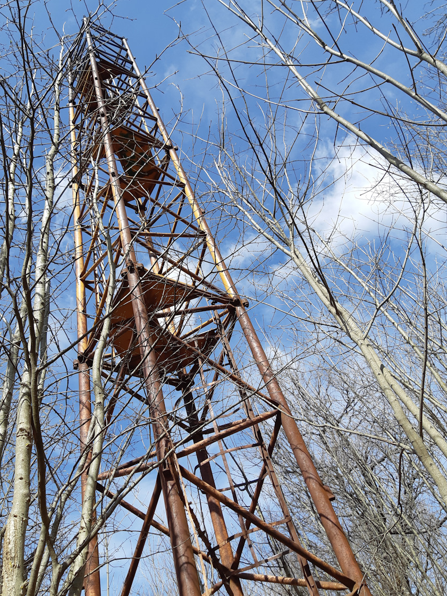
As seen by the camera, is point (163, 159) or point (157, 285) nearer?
point (157, 285)

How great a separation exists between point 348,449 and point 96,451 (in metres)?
11.2

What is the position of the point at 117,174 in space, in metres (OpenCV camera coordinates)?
(-1.18, -1.36, 5.19)

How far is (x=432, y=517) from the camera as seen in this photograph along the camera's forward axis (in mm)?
11938

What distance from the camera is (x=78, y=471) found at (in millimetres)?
2485

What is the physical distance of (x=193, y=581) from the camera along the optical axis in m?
2.90

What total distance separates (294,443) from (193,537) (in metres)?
1.32

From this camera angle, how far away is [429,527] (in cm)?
965

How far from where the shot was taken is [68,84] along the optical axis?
440cm

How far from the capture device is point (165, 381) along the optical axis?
233 inches

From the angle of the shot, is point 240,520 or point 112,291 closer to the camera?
point 112,291

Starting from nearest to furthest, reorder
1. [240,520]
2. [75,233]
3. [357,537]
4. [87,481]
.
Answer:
1. [87,481]
2. [240,520]
3. [75,233]
4. [357,537]

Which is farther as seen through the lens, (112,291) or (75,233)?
(75,233)

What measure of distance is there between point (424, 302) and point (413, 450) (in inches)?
32.5

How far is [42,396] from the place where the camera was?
101 inches

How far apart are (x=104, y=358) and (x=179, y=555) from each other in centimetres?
281

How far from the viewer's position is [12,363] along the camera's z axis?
2.51 metres

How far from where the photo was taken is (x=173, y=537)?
3.11 meters

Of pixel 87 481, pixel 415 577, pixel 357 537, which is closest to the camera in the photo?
pixel 87 481

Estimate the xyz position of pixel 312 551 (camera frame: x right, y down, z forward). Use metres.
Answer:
(2.39, 6.82, 12.59)

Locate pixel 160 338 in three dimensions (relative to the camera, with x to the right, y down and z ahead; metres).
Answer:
(-0.72, 0.47, 5.34)

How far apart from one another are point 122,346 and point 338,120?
3.80 m

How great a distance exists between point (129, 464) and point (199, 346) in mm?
2100
